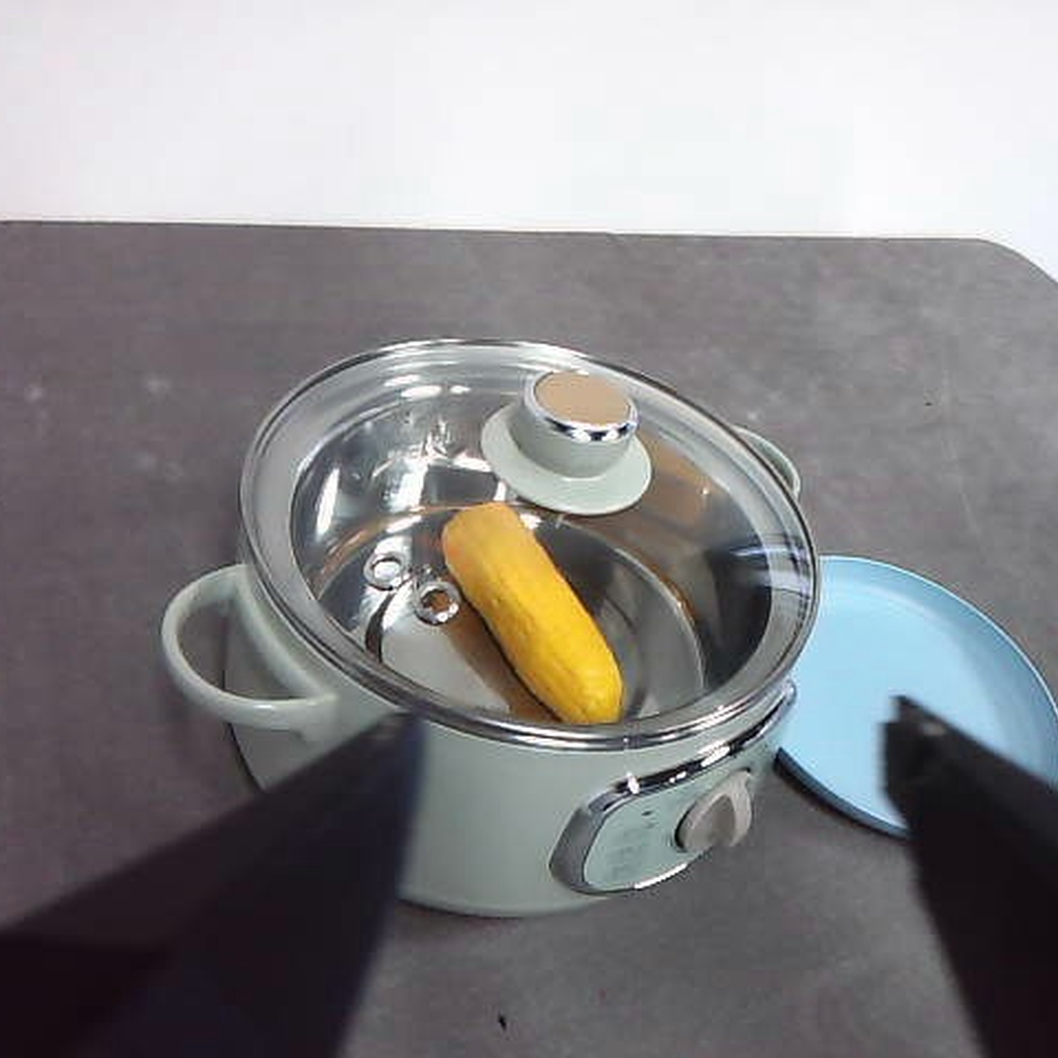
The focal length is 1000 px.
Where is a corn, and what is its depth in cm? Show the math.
Position in the image: (527, 611)
Endpoints: (497, 644), (574, 593)
Apparent size = sqrt((574 - 497)^2 + (644 - 593)^2) = 92 px
Real size: about 4.3 cm
Depth = focal length * real size / apparent size = 1000 * 4.3 / 92 = 46.7 cm
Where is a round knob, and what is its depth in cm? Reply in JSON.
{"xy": [569, 422], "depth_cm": 38.0}
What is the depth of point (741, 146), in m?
0.944
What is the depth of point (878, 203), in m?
1.079
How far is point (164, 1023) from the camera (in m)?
0.074
